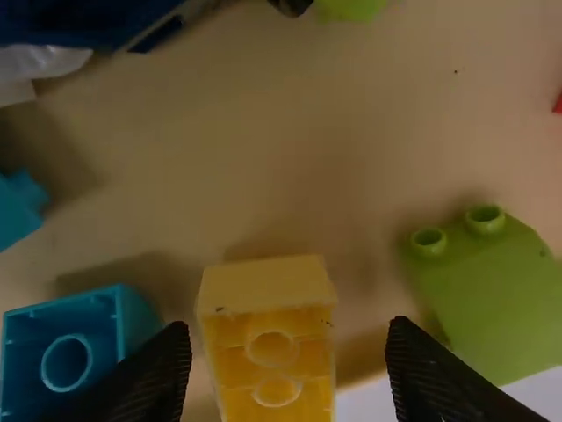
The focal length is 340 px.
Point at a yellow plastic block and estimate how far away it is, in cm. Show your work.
Position in the image: (273, 351)
Endpoints: (203, 338), (331, 338)
Apparent span = 331 − 203 = 128 px
Real span ≈ 3.2 cm
Distance from the camera = focal length × real span / apparent span = 340 × 3.2 / 128 = 8.5 cm
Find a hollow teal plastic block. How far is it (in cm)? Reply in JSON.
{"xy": [66, 360], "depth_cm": 8.2}
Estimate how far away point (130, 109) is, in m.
0.08
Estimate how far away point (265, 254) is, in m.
0.10
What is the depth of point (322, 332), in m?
0.09
